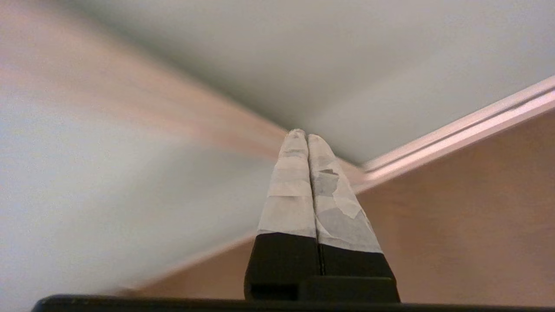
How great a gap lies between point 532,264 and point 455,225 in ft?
0.53

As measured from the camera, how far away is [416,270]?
2.267 feet

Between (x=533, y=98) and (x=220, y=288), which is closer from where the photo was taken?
(x=533, y=98)

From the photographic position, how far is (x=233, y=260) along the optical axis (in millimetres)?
895

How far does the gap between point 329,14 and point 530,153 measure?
2.264ft

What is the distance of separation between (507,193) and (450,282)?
252mm

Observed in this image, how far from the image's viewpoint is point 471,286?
2.111 ft

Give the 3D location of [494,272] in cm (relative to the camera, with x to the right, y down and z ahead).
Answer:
(49.7, 26.7, 63.3)

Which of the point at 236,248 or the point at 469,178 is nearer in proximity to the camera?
the point at 469,178

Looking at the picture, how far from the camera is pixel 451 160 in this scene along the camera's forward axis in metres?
0.70

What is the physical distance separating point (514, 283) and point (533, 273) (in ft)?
0.15

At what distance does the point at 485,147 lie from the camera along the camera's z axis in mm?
679

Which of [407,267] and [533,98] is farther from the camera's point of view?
[407,267]

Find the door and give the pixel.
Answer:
[329,56]

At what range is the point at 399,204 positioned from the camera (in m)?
0.73

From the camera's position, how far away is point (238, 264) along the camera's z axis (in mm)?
886

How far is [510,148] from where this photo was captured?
26.02 inches

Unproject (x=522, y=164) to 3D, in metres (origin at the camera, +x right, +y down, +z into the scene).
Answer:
(0.574, 0.019, 0.648)
